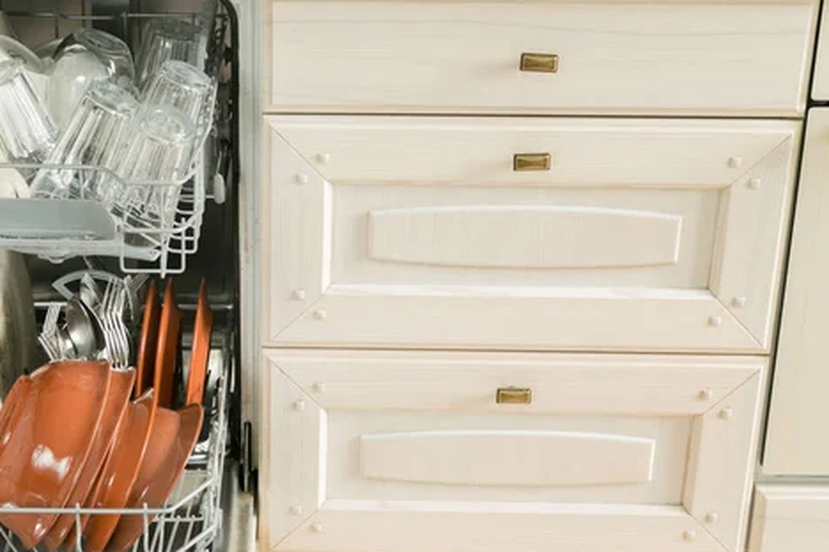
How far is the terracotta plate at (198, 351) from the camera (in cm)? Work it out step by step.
Edges: (204, 280), (189, 406)
Real span ≈ 15.6 cm
Span in the image = √((204 − 189)² + (406 − 280)²) = 127 px
Focal length ≈ 1340 px
Distance = focal length × real span / span in the image = 1340 × 15.6 / 127 = 164.6 cm
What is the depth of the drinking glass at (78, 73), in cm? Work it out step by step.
Edges: (49, 107), (130, 51)
Real span ≈ 12.3 cm
Span in the image = √((130 − 49)² + (107 − 51)²) = 98 px
Distance = focal length × real span / span in the image = 1340 × 12.3 / 98 = 168.2 cm
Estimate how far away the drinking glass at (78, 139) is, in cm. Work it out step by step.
Edges: (124, 82), (57, 197)
Real span ≈ 15.4 cm
Span in the image = √((124 − 57)² + (197 − 82)²) = 133 px
Distance = focal length × real span / span in the image = 1340 × 15.4 / 133 = 155.2 cm
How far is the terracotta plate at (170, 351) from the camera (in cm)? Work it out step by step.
Edges: (171, 279), (164, 407)
Real span ≈ 16.3 cm
Span in the image = √((171 − 164)² + (407 − 279)²) = 128 px
Distance = focal length × real span / span in the image = 1340 × 16.3 / 128 = 170.6 cm
